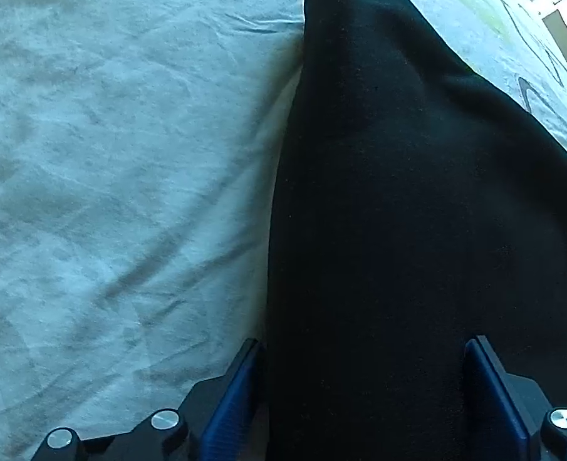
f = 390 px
Prompt: How far away does the surface at (367, 252) sit from the point where this was shot? Use a full sentence.
Response: Along the camera's viewing axis, the surface at (367, 252) is 10.4 cm out.

Prompt: Estimate how far from the lens the surface at (488, 361) is. Use a full sentence.
Response: The picture puts the surface at (488, 361) at a depth of 8.7 cm.

Prompt: Determine whether the surface at (99, 29) or the surface at (316, 22) is closer to the camera. Use a full sentence.
Response: Out of the surface at (99, 29) and the surface at (316, 22), closest to the camera is the surface at (99, 29).

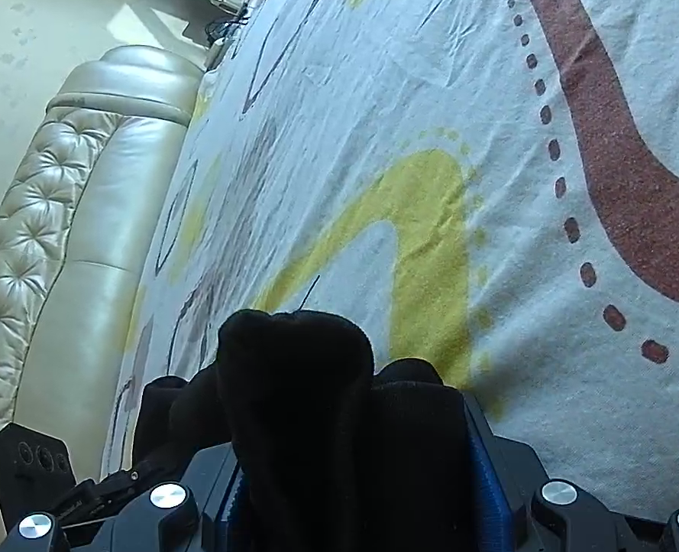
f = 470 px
Prompt: How far away does the surface at (239, 288) sit from the point where this was shot? Use a full sentence.
Response: Along the camera's viewing axis, the surface at (239, 288) is 32.6 cm out.

Prompt: Estimate how far from the lens the surface at (645, 502) is. Use a full sentence.
Response: The picture puts the surface at (645, 502) at a depth of 5.9 cm.

Prompt: Determine whether the surface at (351, 487) or the surface at (253, 165) is closer to the camera. Use a full sentence.
Response: Out of the surface at (351, 487) and the surface at (253, 165), closest to the camera is the surface at (351, 487).

